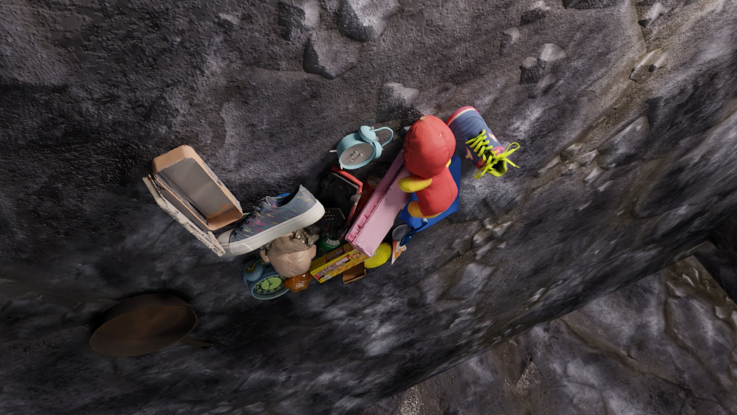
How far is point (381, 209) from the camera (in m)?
1.079
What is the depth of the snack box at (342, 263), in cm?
123.9
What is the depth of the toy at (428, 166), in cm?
106.4
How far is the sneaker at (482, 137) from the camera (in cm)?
113.0
